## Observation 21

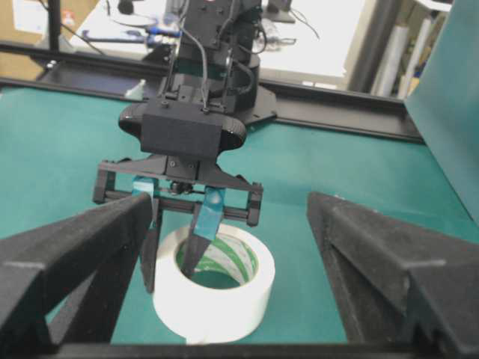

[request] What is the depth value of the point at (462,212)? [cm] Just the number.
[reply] 73.8
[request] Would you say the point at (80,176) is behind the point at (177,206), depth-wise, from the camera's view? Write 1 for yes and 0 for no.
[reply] 1
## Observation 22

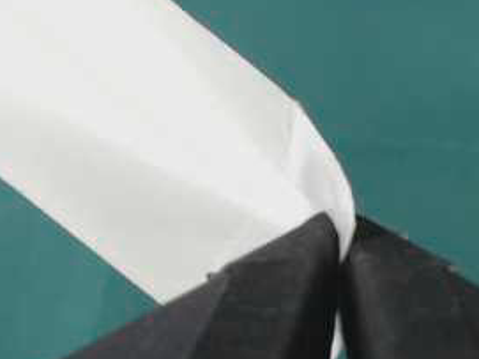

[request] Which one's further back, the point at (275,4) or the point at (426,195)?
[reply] point at (275,4)
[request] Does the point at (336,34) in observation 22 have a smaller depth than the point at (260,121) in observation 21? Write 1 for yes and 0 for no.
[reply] 1
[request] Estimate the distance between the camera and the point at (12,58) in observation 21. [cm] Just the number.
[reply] 101.9
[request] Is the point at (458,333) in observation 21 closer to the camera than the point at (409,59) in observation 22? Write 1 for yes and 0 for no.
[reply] 1
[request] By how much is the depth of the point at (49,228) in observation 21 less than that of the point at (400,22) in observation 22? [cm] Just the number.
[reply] 27.9
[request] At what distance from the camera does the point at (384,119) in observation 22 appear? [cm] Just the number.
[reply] 35.7
